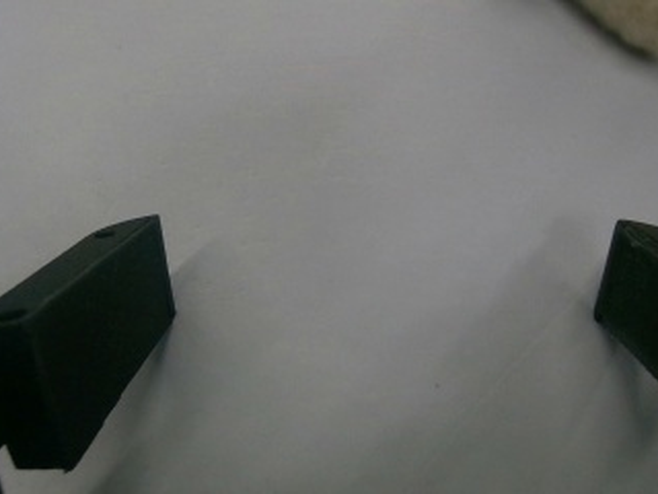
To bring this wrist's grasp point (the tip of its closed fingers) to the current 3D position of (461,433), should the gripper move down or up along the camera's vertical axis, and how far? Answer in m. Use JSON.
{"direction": "down", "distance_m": 0.035}

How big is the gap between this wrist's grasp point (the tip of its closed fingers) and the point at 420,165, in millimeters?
24

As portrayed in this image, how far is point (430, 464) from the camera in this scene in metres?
0.09

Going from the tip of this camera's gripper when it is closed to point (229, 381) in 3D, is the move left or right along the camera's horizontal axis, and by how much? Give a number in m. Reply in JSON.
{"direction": "left", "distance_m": 0.037}

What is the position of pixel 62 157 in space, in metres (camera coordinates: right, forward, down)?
(-0.068, 0.117, -0.023)

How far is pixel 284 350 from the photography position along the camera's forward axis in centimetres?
9.6

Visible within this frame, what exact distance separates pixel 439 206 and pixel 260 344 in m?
0.05

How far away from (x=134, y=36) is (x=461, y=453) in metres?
0.14

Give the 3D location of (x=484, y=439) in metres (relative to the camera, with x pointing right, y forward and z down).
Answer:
(0.031, 0.087, 0.038)

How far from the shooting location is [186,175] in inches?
4.49

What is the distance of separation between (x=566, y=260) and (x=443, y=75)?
0.06 m

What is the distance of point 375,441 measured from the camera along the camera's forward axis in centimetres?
8.8

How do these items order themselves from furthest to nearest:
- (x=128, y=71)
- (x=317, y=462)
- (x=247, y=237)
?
(x=128, y=71) > (x=247, y=237) > (x=317, y=462)

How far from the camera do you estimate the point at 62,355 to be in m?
0.06

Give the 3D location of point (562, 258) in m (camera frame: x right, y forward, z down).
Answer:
(0.055, 0.102, 0.003)

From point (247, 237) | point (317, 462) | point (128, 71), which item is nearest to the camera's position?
point (317, 462)

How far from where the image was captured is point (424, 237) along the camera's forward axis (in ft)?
0.35

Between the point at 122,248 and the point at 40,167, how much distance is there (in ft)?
0.20

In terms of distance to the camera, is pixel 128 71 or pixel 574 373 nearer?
pixel 574 373

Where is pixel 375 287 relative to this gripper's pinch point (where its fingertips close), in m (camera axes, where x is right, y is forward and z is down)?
(-0.006, -0.010, 0.007)

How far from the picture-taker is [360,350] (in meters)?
0.10

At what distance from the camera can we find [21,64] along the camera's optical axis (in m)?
0.13

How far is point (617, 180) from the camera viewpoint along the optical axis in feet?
0.36

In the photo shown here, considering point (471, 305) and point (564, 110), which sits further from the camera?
point (564, 110)

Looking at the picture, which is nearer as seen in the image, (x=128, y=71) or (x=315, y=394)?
(x=315, y=394)

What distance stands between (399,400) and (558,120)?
86 mm

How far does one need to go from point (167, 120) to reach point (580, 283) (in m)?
0.11
